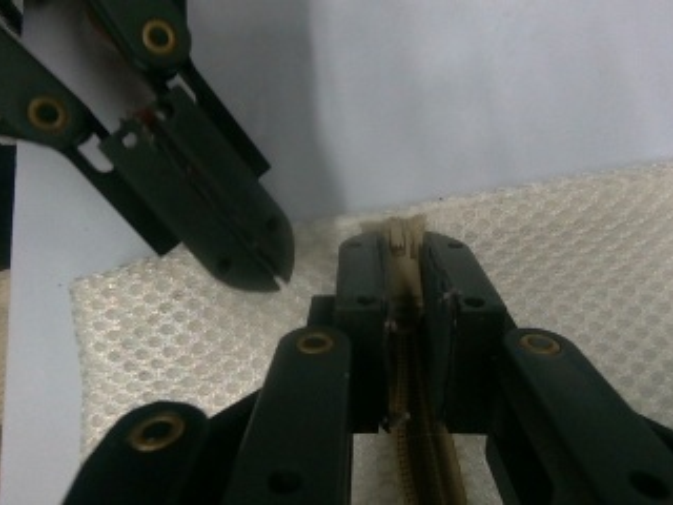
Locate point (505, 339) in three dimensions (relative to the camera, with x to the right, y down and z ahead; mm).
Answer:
(24, 12, 64)

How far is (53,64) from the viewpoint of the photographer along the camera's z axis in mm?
147

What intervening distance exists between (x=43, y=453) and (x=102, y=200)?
0.07 metres

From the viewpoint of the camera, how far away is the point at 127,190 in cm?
8.6

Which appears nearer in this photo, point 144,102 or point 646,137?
point 646,137

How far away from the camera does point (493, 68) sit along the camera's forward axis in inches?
5.03

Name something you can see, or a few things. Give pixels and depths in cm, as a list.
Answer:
- zipper tape (425,442): 8.5 cm

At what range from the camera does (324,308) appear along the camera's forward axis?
82mm

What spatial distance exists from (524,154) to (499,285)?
0.04 m

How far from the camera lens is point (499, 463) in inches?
2.58

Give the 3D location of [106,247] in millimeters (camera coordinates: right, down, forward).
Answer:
(-64, -1, 130)

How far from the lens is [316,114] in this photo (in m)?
0.13

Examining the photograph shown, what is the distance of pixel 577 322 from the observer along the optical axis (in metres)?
0.11

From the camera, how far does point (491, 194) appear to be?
11.8 centimetres

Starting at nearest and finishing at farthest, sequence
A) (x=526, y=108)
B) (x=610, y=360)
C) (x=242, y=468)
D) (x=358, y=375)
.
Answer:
(x=242, y=468)
(x=358, y=375)
(x=610, y=360)
(x=526, y=108)

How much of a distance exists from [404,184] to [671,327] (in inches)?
2.85

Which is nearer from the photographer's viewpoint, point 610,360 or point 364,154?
point 610,360

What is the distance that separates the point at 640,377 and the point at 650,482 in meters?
0.07
